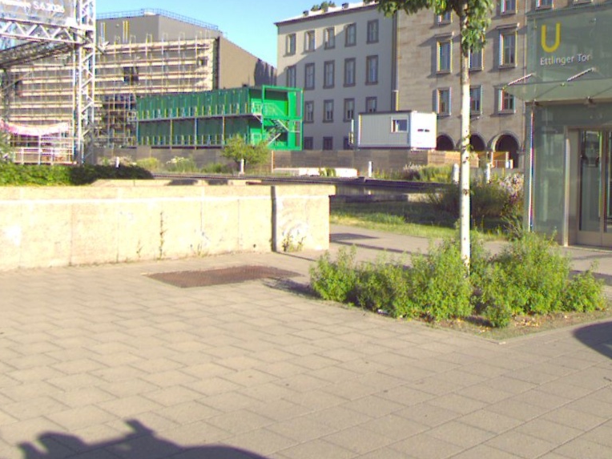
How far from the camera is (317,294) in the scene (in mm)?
8158

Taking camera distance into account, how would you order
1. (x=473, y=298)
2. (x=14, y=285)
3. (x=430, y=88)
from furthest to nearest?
(x=430, y=88) > (x=14, y=285) > (x=473, y=298)

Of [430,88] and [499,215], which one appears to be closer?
[499,215]

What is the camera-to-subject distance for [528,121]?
15.0 meters

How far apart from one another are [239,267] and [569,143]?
765 cm

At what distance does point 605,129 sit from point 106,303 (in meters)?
10.4

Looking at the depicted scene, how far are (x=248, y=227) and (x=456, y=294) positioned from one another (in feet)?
14.9

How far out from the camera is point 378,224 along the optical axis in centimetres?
1646

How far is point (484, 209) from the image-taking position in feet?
63.9

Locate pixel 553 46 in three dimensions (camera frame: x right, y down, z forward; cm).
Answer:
(464, -330, 1456)

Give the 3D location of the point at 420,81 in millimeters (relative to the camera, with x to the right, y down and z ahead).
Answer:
(11045, -13705, 75481)

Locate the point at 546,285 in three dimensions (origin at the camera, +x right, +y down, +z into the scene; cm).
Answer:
(232, 52, 764)

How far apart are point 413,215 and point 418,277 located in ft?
36.0

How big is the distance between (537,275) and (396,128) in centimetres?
5649

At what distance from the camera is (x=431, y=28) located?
74.0m

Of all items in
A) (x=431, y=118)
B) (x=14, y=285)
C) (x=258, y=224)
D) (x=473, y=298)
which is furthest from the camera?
(x=431, y=118)

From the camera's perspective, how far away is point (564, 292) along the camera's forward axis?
7.79 meters

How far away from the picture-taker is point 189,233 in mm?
10592

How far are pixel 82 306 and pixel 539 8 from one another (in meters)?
11.0

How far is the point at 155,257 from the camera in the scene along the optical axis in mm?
10215

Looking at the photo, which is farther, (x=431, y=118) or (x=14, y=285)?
(x=431, y=118)

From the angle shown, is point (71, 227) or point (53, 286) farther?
point (71, 227)

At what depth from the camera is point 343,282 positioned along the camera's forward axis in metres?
8.00
